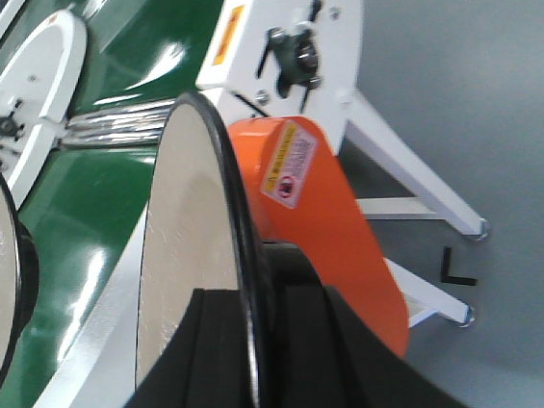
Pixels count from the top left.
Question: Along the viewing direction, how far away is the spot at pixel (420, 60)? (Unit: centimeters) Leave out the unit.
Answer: 156.1

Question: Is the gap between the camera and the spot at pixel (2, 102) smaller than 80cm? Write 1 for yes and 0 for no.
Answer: 0

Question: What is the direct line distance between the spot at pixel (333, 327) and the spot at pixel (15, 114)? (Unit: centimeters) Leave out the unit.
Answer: 150.4

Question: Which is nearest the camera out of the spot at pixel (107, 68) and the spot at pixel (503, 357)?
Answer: spot at pixel (107, 68)

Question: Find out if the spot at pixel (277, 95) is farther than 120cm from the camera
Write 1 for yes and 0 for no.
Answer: 0

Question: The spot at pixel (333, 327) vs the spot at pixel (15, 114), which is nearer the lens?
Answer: spot at pixel (333, 327)

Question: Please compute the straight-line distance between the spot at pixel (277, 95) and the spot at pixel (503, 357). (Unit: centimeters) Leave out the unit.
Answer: 86.7

